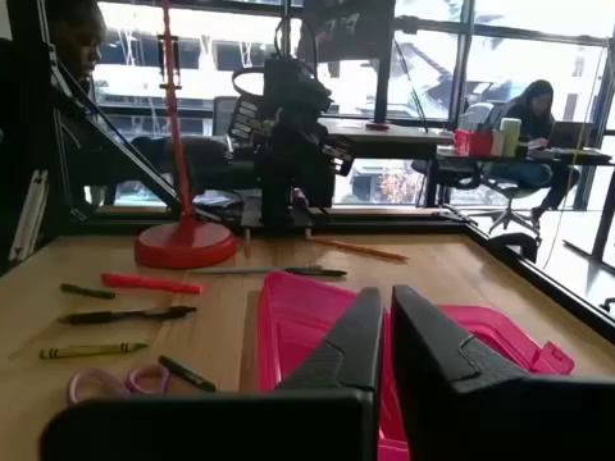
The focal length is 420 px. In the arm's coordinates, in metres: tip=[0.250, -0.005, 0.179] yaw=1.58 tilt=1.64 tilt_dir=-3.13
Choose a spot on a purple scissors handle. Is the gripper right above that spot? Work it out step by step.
Purple scissors handle: at (128, 384)
Where the gripper would land: below the image
Error right in the image: about -0.189 m
Error up in the image: about 0.204 m
Image right, in the arm's axes = (cos(yaw), sin(yaw)) = (cos(1.58), sin(1.58)) = (-0.009, 1.000)
Image up, in the arm's axes = (-sin(yaw), cos(yaw)) = (-1.000, -0.009)
Move = error right * image right + error up * image up = -0.189 * (-0.009, 1.000) + 0.204 * (-1.000, -0.009) = (-0.202, -0.191) m
New position = tip + move = (0.250, -0.005) + (-0.202, -0.191) = (0.048, -0.196) m
Length of the move = sqrt((-0.202)^2 + (-0.191)^2) = 0.278 m
Lined up (within 0.02 m)? 0.278 >= 0.02, so no
